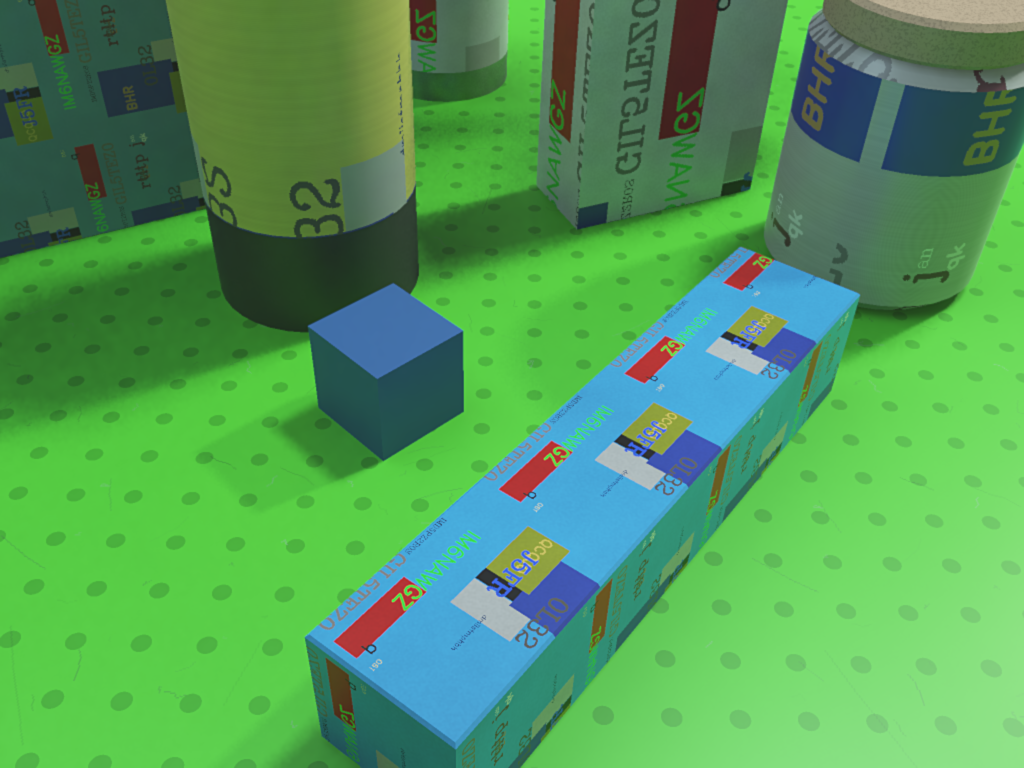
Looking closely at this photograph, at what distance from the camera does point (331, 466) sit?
12.75 inches

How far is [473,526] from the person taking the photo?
0.251 meters

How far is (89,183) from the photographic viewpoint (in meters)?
0.403

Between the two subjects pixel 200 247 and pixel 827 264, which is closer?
pixel 827 264

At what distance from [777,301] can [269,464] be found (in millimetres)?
167

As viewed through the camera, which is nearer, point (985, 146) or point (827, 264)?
point (985, 146)

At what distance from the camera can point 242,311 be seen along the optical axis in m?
0.379

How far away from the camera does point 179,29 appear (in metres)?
0.316

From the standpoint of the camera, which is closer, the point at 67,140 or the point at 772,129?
the point at 67,140

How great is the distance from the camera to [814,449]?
0.335 m

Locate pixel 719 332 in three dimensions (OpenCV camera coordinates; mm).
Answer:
(62, -15, 312)

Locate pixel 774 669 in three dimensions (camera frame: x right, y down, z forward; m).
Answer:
(0.069, 0.075, 0.272)

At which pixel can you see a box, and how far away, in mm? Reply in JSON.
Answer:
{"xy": [577, 529], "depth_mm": 251}

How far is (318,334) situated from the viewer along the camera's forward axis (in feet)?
1.046

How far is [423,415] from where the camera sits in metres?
0.329

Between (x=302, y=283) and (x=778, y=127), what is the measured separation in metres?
0.265

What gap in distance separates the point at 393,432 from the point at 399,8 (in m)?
0.132

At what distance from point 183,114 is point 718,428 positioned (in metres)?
0.252
